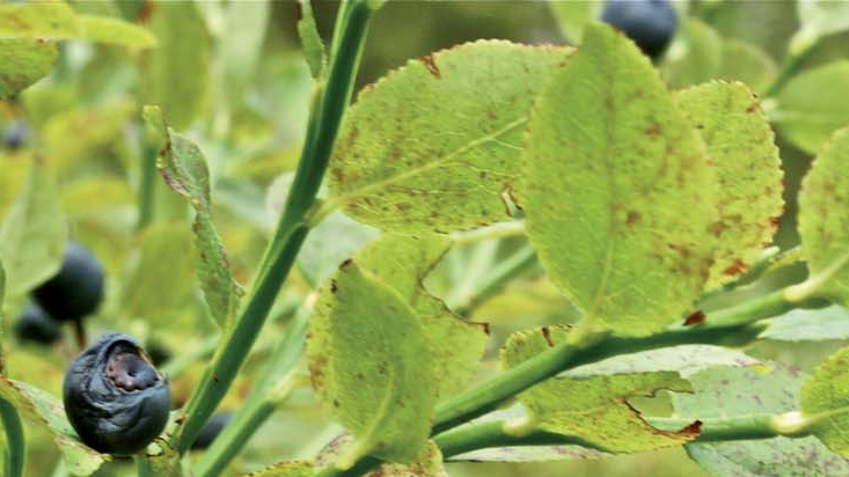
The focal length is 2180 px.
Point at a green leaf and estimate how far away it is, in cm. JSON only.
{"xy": [619, 189], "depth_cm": 13.3}
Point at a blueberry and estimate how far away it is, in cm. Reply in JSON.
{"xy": [116, 396], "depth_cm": 14.5}
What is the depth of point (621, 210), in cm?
13.4
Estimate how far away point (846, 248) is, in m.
0.137
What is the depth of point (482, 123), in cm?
14.5
